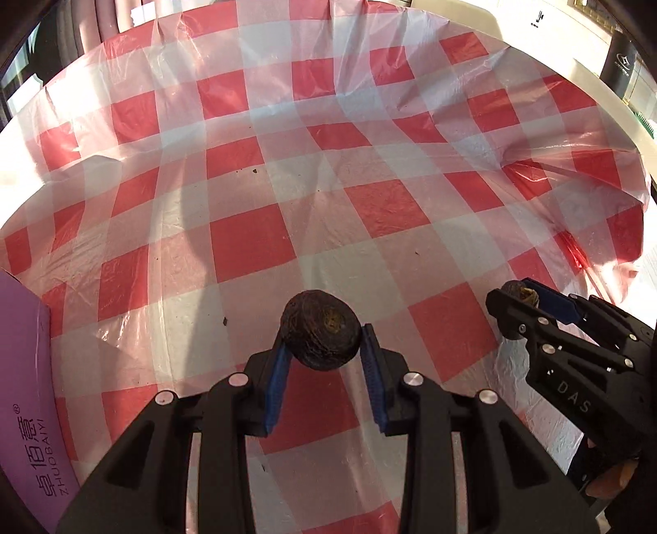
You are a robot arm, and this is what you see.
> How far does the dark round fruit near 320,329 lie from the point of view of this shot (m)?
approximately 0.103 m
> Determine whether the dark round fruit near 320,329 is wider than 0.08 m. Answer yes or no.
no
